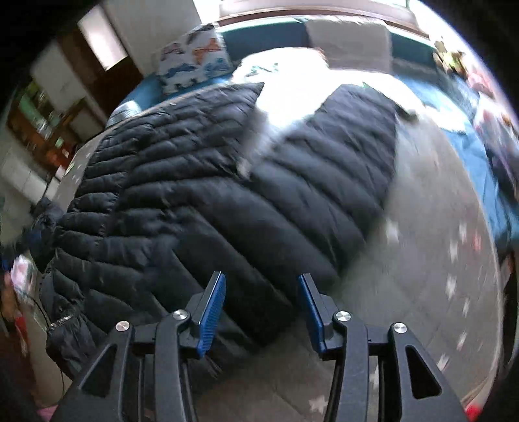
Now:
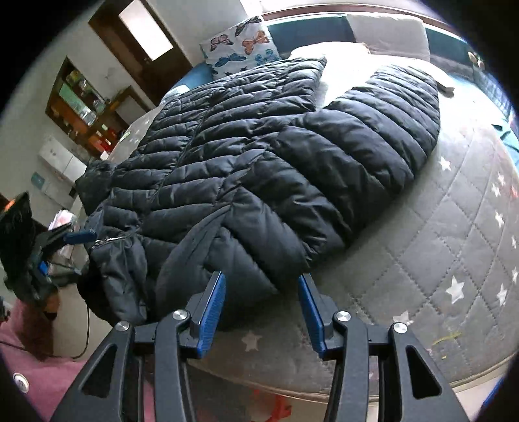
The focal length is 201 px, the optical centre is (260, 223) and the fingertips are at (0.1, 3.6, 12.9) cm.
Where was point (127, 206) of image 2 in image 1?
[70, 275]
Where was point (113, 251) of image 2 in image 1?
[66, 336]
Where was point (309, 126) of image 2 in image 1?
[220, 206]
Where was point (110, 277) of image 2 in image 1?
[70, 359]
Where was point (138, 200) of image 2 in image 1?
[77, 271]
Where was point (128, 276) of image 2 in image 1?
[84, 356]
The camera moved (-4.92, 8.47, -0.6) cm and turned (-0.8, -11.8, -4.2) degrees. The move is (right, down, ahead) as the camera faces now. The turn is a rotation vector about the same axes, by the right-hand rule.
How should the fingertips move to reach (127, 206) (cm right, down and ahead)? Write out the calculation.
Match in image 1: (70, 275)
Lens distortion: too large to triangulate
Depth by eye ≈ 27.1 cm
Right of the camera ≈ -21.3 cm
Down from the camera ≈ -2.7 cm
From the fingertips = (right, down, depth) - fingertips = (-21.3, -2.7, 27.1) - (0.1, 3.6, 12.9) = (-21.4, -6.3, 14.2) cm
Would closing now pinch that exact spot? no
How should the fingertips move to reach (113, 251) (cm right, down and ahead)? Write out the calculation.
Match in image 1: (66, 336)
Lens distortion: too large to triangulate
Depth by eye ≈ 18.1 cm
Right of the camera ≈ -16.6 cm
Down from the camera ≈ 3.1 cm
From the fingertips = (right, down, depth) - fingertips = (-16.6, 3.1, 18.1) - (0.1, 3.6, 12.9) = (-16.7, -0.5, 5.2) cm
Would closing now pinch that exact spot? no
